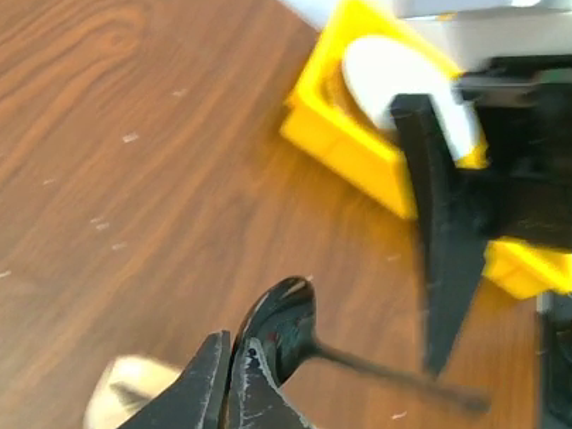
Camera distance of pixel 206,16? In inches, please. Maybe 24.4 inches.
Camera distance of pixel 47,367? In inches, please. Maybe 13.2 inches.
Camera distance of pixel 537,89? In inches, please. Maybe 7.7 inches.
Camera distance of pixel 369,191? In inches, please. Maybe 23.4 inches.
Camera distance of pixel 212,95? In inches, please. Maybe 21.9 inches.
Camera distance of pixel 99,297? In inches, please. Maybe 14.9 inches.
